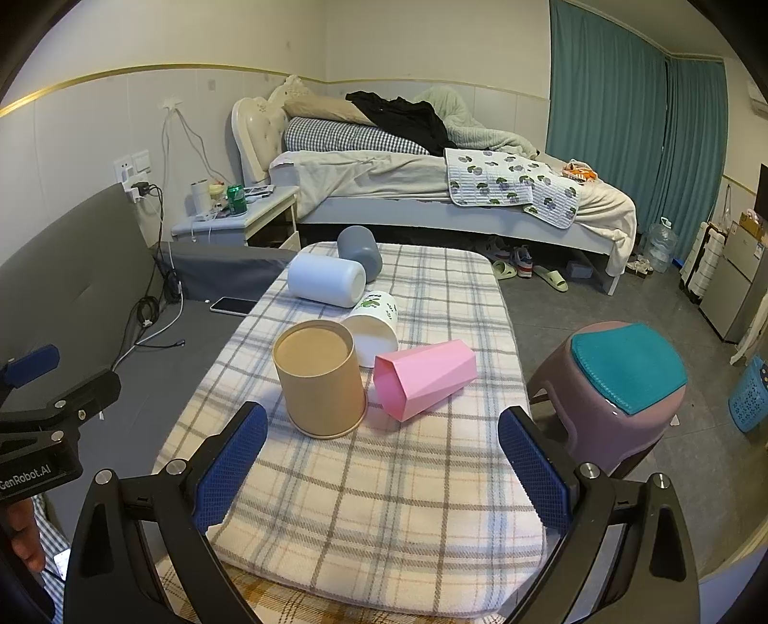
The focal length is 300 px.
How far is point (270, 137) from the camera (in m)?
1.264
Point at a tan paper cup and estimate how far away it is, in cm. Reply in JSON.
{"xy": [316, 360], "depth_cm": 24.6}
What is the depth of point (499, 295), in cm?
46.5
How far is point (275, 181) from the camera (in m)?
1.323
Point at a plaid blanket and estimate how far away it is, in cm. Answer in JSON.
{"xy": [414, 516], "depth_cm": 21.0}
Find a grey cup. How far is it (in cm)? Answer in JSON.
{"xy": [355, 243], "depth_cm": 47.5}
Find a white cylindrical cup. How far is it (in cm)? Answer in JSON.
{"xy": [318, 278], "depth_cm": 40.9}
